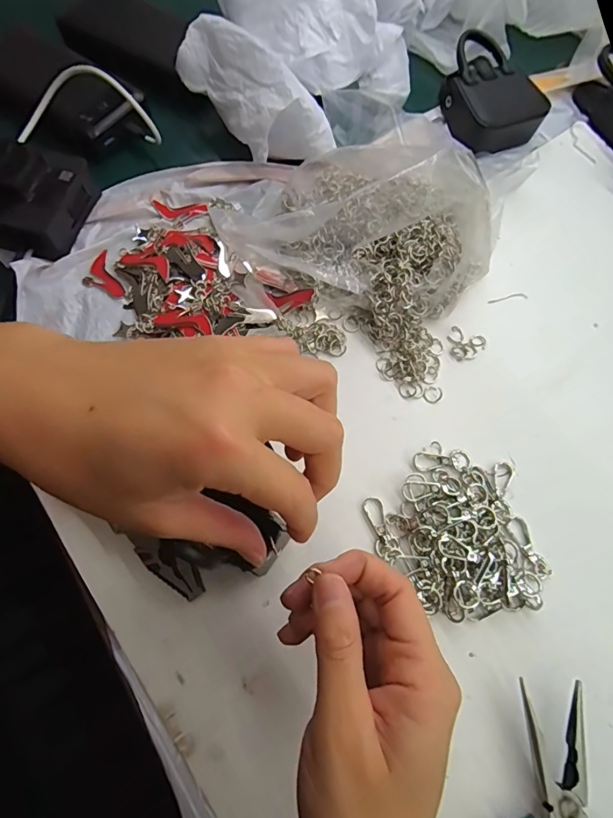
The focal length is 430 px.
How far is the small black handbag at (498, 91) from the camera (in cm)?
39.2
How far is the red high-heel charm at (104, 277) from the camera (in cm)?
34.0
